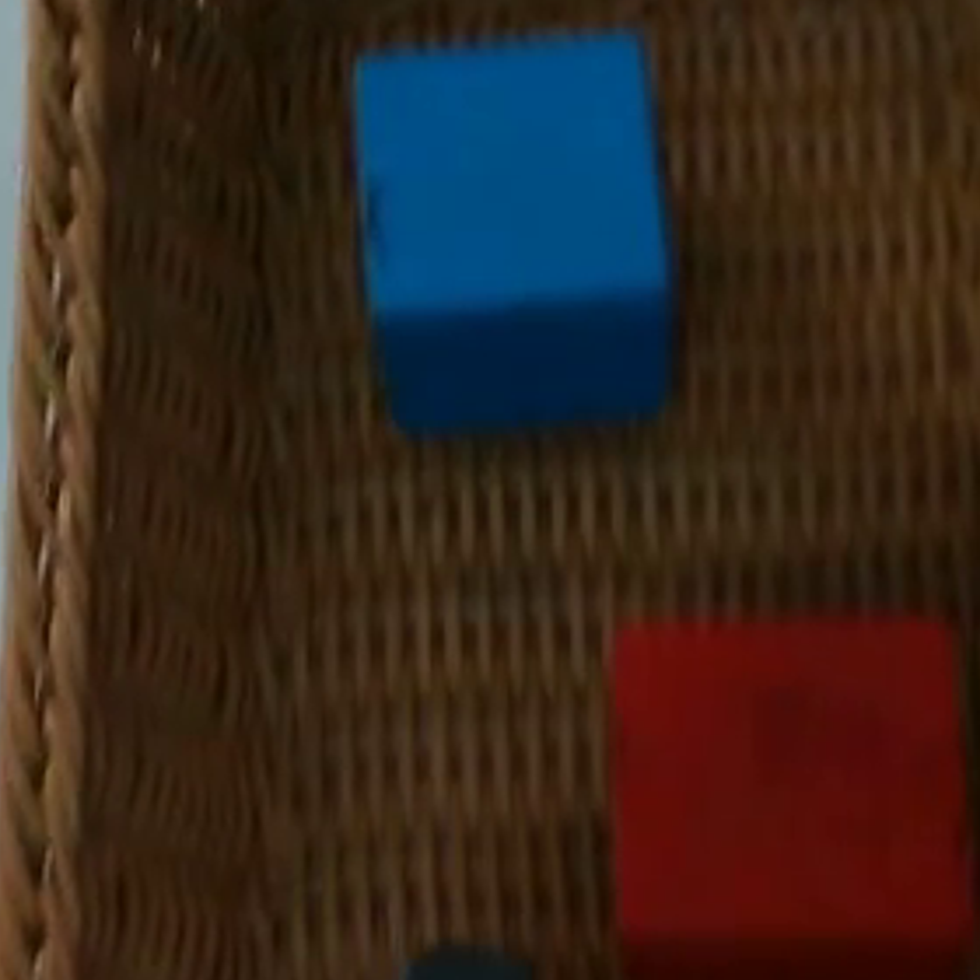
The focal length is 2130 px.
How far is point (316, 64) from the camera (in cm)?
42.0
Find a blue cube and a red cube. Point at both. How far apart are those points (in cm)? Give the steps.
Blue cube: pixel (512, 194), depth ≈ 34.5 cm
Red cube: pixel (785, 754), depth ≈ 30.3 cm
Offset across the image ≈ 9.3 cm
Depth offset = 34.5 − 30.3 = 4.2 cm
Distance = √(offset across the image² + depth offset²) = √(9.3² + 4.2²) = 10.2 cm
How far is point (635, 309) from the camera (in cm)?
34.2
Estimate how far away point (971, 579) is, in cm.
36.6
